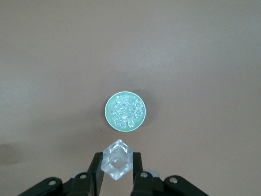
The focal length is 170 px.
What's the distance to the green bowl at (124, 110) from the camera position, in inches?
Roughly 22.8 inches.
So how far away from us is point (110, 9) in this picture, in inches?
Roughly 22.8 inches.
distance from camera to point (81, 19), in inches?
Roughly 23.0 inches.
